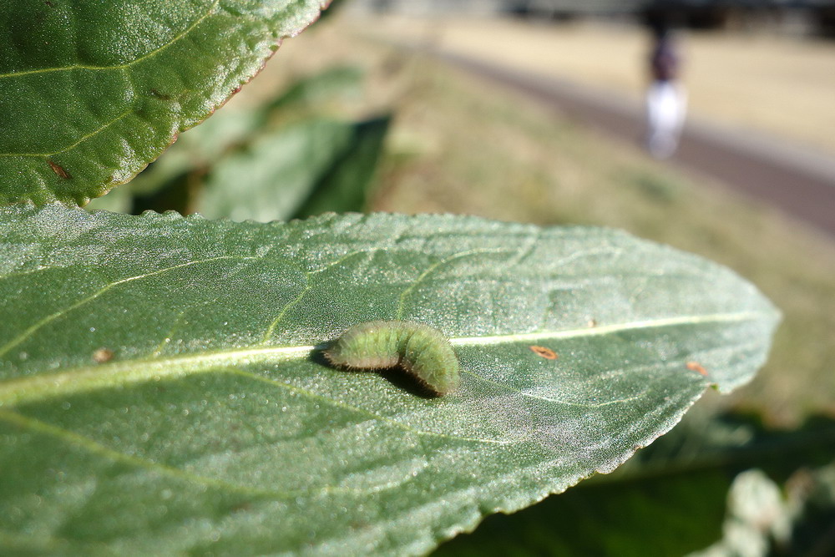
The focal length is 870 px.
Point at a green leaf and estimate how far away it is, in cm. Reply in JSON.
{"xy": [296, 172], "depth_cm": 16.5}
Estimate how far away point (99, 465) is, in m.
0.078
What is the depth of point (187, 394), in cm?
8.2
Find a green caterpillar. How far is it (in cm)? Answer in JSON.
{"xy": [400, 352], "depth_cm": 9.5}
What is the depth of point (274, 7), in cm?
9.0
